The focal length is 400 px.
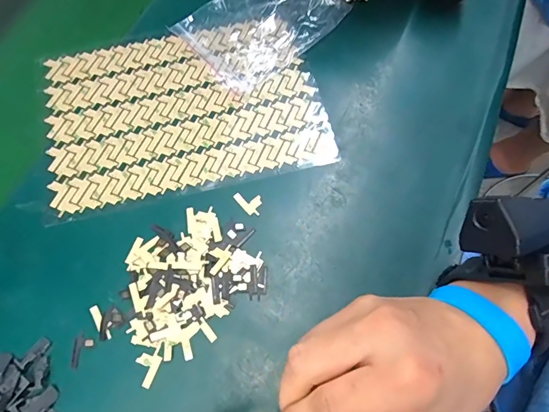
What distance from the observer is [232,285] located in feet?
0.978

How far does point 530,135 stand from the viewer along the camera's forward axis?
102.6 cm

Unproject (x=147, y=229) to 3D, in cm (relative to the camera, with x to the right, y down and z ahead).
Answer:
(-10.2, 1.9, 32.0)

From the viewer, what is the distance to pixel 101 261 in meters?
0.312

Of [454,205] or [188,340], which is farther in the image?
[454,205]

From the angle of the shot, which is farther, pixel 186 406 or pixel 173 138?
pixel 173 138

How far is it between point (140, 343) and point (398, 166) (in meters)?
0.250

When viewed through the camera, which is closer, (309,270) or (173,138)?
(309,270)

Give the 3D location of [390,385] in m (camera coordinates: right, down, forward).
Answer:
(0.048, 0.074, 0.161)

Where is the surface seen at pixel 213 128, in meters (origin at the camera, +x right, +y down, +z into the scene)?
(-0.055, -0.069, 0.356)

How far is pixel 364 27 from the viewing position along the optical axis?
1.307ft

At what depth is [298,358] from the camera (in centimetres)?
18.3

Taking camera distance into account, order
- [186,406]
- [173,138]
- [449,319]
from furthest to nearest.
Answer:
1. [173,138]
2. [186,406]
3. [449,319]

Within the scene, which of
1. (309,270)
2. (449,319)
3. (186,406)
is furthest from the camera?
(309,270)

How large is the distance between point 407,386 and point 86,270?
251 mm

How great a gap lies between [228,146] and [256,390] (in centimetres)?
19.8

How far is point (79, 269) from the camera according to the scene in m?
0.310

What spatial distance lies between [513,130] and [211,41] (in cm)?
108.2

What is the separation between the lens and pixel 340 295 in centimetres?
29.8

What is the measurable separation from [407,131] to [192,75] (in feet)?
0.680

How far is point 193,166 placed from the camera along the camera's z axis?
1.123ft

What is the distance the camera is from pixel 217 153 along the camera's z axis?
34.7 centimetres

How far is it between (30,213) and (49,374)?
12.8cm
